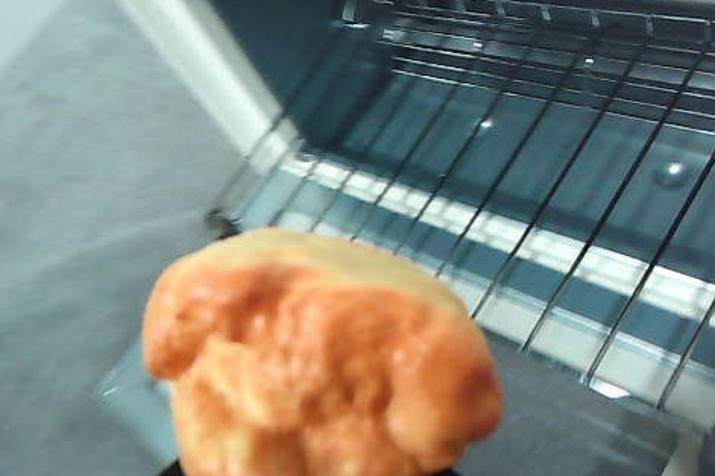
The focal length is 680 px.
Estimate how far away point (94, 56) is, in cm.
67.5
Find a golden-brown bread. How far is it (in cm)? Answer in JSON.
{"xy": [330, 367], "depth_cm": 8.3}
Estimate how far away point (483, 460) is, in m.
0.308
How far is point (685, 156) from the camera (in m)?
0.311
